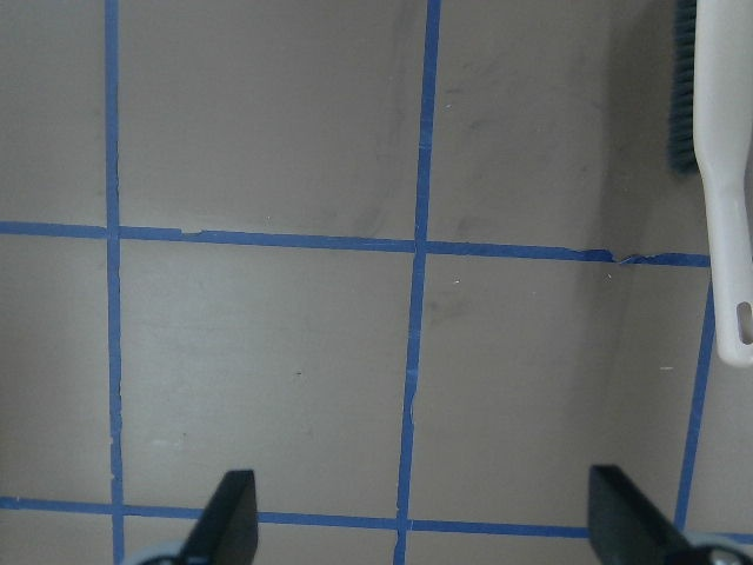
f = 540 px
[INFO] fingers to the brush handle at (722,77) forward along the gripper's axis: 216 millimeters.
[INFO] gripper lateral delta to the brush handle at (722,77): Right: 216 millimeters.
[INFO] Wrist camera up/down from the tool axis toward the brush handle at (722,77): Up.
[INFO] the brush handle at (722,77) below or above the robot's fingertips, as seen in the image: Above.
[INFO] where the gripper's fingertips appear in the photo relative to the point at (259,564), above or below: Above.
